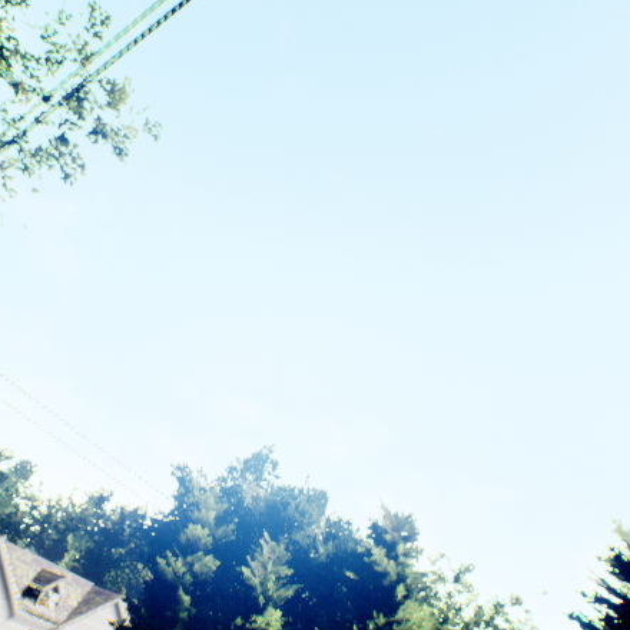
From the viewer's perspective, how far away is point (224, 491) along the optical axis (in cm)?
2254

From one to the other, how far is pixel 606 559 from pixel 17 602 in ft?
148

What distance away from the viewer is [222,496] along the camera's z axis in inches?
905

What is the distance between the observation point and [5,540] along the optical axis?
35196 millimetres

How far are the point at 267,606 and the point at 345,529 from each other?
8145 millimetres

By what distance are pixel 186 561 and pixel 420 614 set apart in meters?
9.30

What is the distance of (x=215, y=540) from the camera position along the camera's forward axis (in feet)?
61.9

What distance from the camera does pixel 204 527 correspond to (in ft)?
61.4

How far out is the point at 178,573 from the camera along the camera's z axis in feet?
54.0

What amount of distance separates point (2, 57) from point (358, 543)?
72.7ft

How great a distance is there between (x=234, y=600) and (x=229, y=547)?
16.9ft

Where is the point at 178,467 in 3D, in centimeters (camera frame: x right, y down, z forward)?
(-756, 833, 2339)

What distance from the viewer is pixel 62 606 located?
39727 mm

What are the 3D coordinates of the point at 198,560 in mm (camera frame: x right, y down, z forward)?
(-4892, 10106, 17484)

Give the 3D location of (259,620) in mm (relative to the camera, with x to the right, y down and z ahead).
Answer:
(-1856, 9815, 13728)

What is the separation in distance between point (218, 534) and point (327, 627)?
6.86 meters

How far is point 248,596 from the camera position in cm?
1509

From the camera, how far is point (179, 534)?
1795cm
